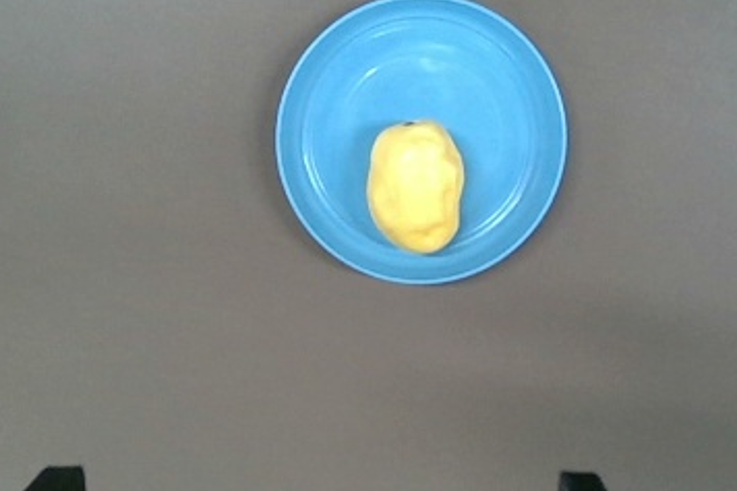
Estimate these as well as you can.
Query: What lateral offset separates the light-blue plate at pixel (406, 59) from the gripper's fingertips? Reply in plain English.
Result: 32 millimetres to the right or so.
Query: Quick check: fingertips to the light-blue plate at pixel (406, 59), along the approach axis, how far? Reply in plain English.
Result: Around 409 millimetres forward.
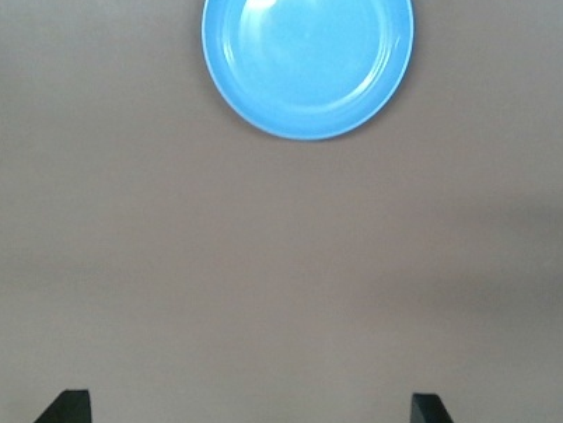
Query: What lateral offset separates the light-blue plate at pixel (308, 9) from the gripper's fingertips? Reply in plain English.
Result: 30 millimetres to the right or so.
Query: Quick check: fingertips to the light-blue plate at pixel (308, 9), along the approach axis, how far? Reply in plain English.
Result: Around 380 millimetres forward.
